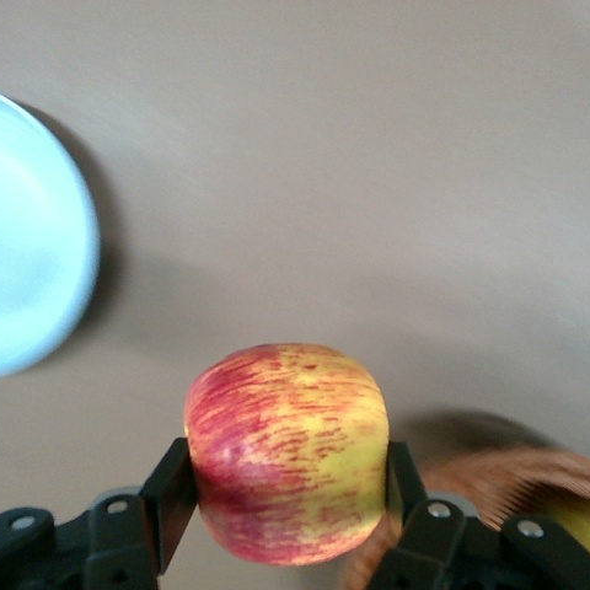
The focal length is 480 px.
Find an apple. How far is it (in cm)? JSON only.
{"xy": [285, 420], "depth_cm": 13.1}
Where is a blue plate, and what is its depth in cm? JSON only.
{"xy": [10, 215], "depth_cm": 32.7}
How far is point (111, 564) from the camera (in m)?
0.09
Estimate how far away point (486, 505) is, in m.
0.35
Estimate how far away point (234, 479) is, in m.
0.13
